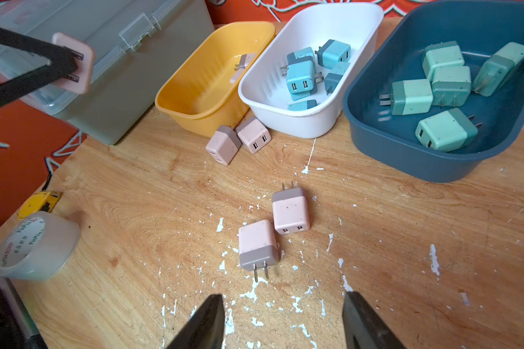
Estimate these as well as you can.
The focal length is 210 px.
depth of the dark blue plastic tray at (484,24) - 285 millimeters.
gripper tip distance to the tape roll at (34,253) - 431 millimeters.
horizontal and vertical fingertip correction for the dark blue plastic tray at (484,24) - Right 269 millimeters; up 138 millimeters.
end effector tip to the pink plug at (290,209) distance - 159 millimeters.
